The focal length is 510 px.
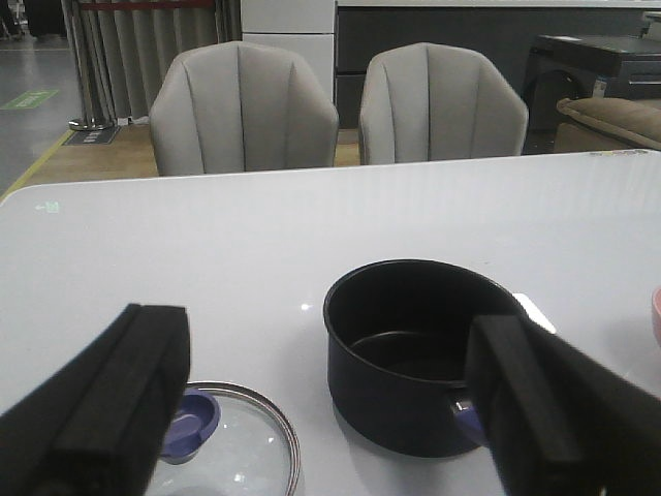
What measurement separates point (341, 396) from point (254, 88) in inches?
43.43

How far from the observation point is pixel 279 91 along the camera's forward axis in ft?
4.466

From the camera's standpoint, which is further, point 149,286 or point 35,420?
point 149,286

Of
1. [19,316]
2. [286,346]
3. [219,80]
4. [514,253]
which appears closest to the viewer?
[286,346]

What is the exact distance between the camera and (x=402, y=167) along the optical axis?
38.42 inches

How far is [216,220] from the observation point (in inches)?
30.00

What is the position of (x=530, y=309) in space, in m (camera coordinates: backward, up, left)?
(-0.570, -0.094, -0.223)

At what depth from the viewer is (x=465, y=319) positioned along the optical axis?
1.575ft

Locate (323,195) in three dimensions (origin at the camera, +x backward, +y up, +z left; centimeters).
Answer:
(-85.5, 4.9, 1.3)

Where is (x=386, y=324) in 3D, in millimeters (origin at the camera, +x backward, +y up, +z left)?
(-516, -102, -56)

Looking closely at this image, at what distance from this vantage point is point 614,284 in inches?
24.37

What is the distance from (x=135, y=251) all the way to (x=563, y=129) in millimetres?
1702

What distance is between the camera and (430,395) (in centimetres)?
35.1

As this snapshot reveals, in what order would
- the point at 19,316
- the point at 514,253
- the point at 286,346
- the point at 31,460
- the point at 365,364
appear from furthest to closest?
the point at 514,253 > the point at 19,316 > the point at 286,346 > the point at 365,364 > the point at 31,460

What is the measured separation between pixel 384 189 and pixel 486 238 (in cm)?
21.8

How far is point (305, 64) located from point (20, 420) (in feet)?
4.537

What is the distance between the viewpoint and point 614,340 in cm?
52.3

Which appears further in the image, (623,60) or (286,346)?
(623,60)

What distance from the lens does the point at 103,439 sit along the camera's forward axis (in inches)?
2.75

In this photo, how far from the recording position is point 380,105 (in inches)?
53.40

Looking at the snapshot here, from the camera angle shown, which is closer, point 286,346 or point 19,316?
point 286,346

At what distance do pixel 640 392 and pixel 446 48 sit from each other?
4.971 ft

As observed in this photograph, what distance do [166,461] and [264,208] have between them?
19.58 inches
